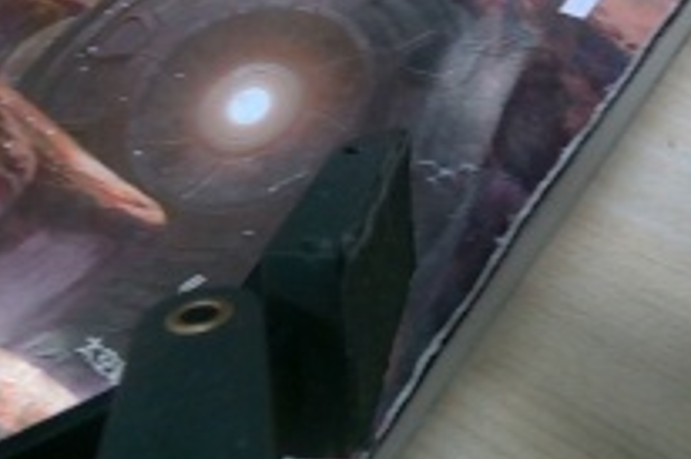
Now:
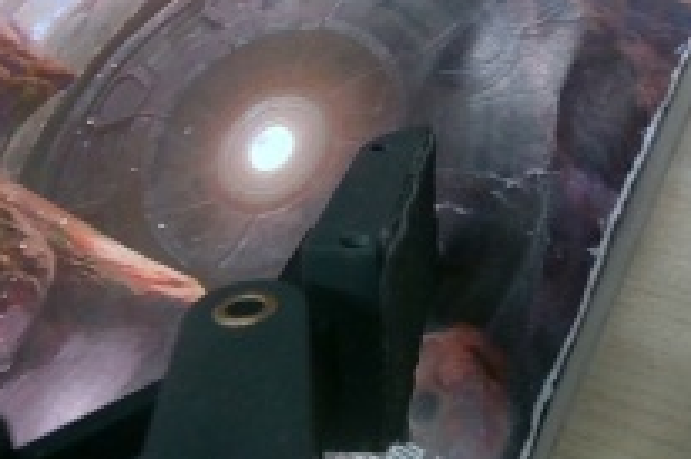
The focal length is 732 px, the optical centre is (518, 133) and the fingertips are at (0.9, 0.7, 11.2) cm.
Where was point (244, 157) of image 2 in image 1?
[224, 108]
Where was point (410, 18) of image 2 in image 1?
[393, 19]
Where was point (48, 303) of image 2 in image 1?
[21, 199]
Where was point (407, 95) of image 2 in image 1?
[376, 83]
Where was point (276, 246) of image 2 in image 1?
[235, 189]
